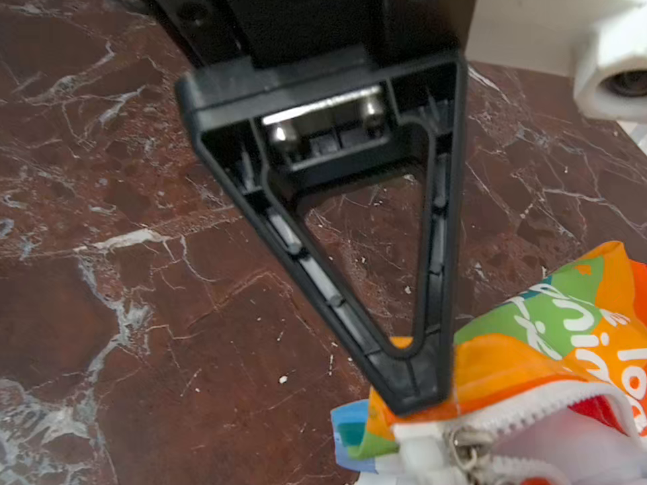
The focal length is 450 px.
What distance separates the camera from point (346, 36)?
0.344 ft

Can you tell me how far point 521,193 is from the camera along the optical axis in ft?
1.45

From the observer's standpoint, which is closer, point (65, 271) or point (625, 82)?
point (625, 82)

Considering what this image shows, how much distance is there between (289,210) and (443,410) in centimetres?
6.1

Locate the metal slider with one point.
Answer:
[463,451]

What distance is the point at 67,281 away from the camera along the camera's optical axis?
0.33 meters

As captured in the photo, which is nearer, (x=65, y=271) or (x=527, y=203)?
(x=65, y=271)

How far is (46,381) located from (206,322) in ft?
0.27

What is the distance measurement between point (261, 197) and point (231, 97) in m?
0.02

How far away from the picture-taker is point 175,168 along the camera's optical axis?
1.300ft

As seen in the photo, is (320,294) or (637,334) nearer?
(320,294)

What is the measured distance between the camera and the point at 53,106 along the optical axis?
1.366 ft

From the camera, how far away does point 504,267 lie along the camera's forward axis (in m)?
0.38

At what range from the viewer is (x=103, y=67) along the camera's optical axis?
45.4cm

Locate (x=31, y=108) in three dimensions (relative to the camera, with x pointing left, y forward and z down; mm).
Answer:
(212, 412, -95)

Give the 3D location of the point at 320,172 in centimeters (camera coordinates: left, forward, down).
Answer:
(0.0, 11.9, -1.6)

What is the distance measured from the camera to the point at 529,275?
1.241 feet

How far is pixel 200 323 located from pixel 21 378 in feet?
0.29
